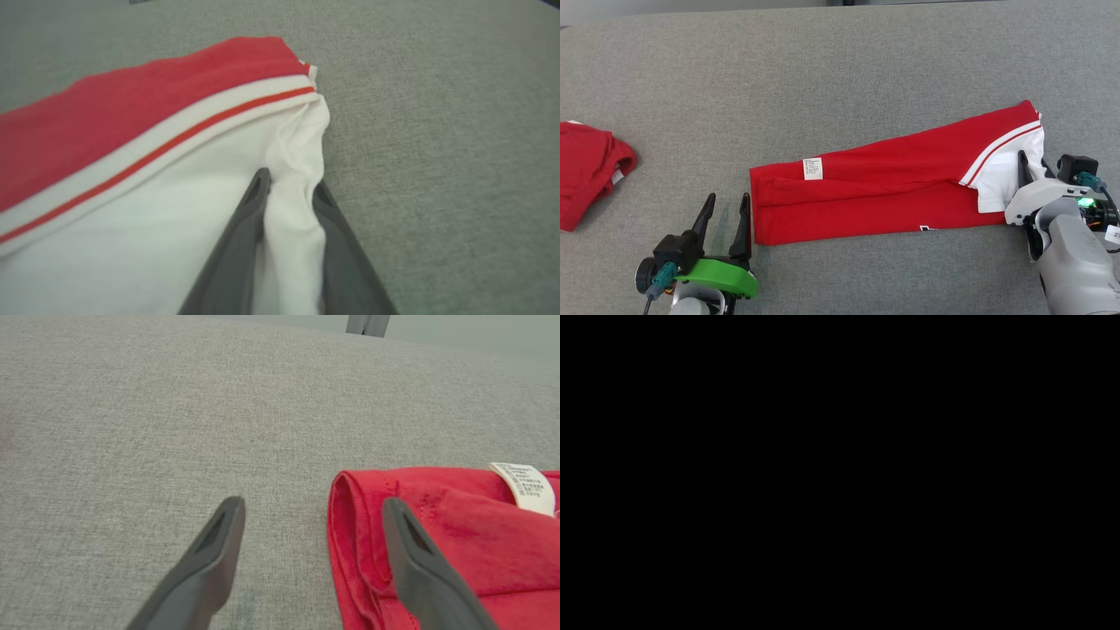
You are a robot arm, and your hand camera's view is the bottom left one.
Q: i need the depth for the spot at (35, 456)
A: It's roughly 17.7 centimetres from the lens.
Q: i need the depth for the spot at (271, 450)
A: It's roughly 19.2 centimetres from the lens.
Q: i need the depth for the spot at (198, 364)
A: It's roughly 25.7 centimetres from the lens.
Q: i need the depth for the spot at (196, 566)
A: It's roughly 7.7 centimetres from the lens.
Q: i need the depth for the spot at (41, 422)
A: It's roughly 19.6 centimetres from the lens.
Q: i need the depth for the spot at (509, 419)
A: It's roughly 24.1 centimetres from the lens.
